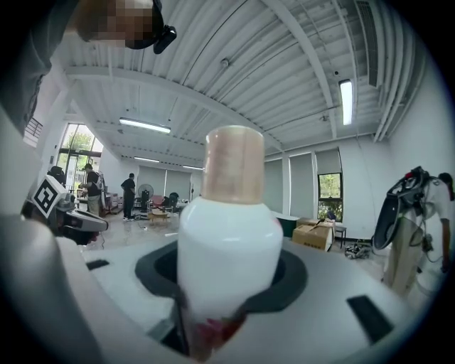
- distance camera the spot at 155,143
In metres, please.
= 3.29
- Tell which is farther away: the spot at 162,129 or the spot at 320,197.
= spot at 320,197
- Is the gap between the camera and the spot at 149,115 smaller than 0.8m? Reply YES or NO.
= NO
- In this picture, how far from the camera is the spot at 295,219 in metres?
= 2.52
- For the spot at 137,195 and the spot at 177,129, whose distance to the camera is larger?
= spot at 137,195
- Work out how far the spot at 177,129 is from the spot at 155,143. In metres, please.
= 1.35
